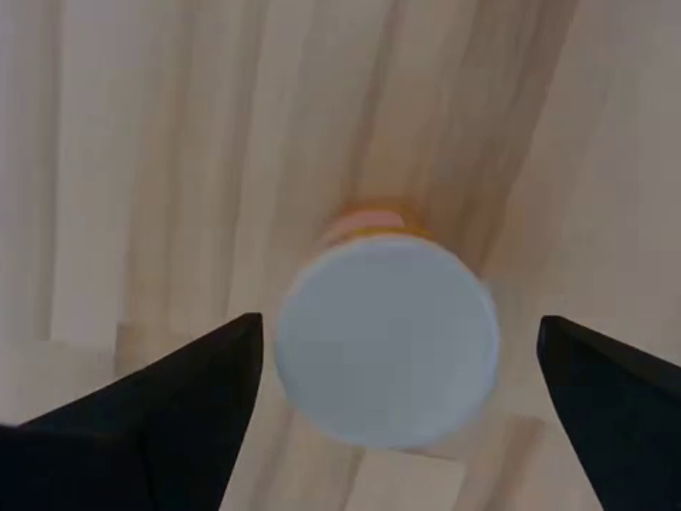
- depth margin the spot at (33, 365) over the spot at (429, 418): 7 cm
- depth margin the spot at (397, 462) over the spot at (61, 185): 3 cm
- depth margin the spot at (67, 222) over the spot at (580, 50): 2 cm
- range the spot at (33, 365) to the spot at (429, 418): 15 cm
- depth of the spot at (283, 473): 18 cm
